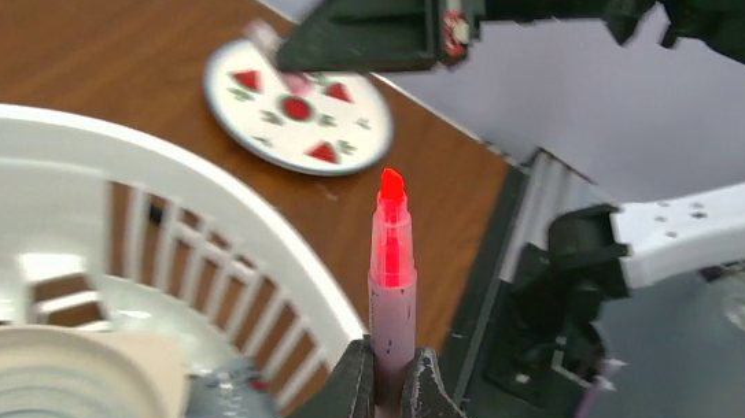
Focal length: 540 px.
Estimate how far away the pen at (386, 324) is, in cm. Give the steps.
True span ~ 1.0 cm
Opposite edges: (369, 324), (415, 324)
Span in the image = 415 - 369 = 46 px
Distance from the camera = focal length * true span / span in the image = 540 * 1.0 / 46 = 11.7 cm
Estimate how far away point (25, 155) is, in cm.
29.2
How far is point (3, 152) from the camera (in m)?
0.286
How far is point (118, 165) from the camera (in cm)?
30.9
